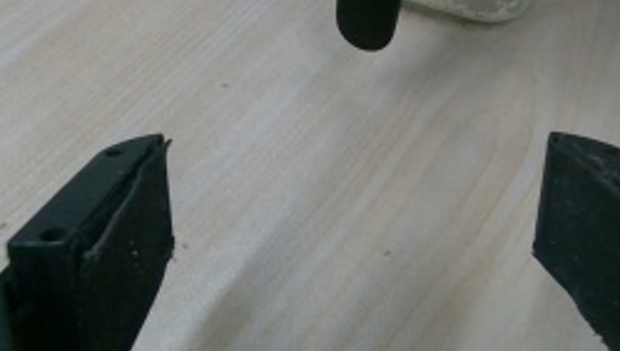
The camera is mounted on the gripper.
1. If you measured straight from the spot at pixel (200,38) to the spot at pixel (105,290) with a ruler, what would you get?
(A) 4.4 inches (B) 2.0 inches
(A)
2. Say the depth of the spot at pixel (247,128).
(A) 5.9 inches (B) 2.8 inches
(A)
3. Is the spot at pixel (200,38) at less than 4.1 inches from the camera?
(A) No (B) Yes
(A)
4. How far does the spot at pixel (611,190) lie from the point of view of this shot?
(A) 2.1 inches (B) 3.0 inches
(B)
